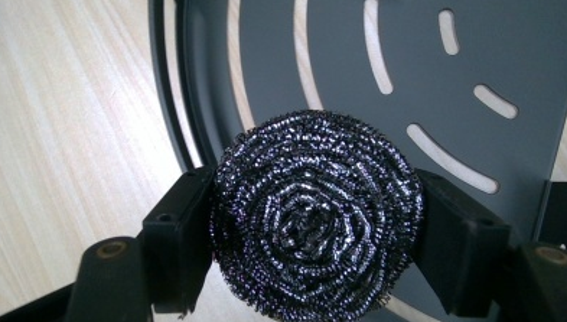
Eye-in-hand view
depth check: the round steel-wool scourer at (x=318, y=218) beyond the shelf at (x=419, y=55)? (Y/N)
N
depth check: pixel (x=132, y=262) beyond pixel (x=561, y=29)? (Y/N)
N
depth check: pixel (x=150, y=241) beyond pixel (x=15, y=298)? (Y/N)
N
